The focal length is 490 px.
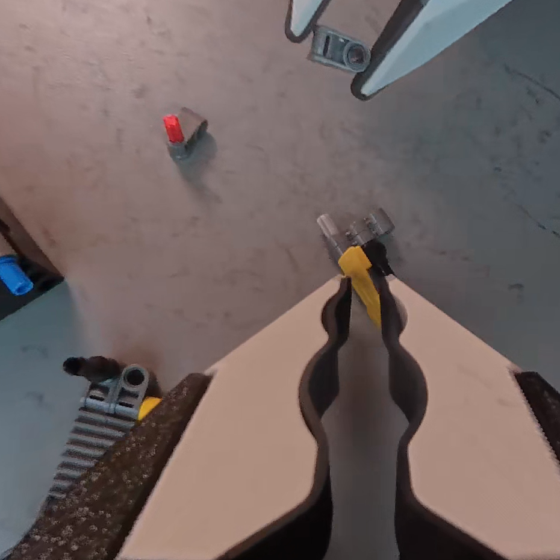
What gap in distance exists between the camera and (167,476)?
3.02 inches

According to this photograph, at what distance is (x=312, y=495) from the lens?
0.069 meters

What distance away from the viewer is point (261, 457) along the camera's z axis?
3.06 inches

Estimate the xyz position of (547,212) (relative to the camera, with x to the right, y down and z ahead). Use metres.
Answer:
(0.102, -0.025, 0.171)

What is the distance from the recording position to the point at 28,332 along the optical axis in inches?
6.28

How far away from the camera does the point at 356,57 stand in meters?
0.132

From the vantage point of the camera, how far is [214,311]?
0.161 meters

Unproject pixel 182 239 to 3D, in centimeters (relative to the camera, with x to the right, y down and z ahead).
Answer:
(-2.8, -1.1, 16.7)

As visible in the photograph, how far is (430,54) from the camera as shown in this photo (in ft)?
0.428

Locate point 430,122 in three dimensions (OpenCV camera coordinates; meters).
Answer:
(0.058, -0.057, 0.179)

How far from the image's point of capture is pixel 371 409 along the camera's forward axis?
15.4 centimetres

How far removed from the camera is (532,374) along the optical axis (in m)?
0.087
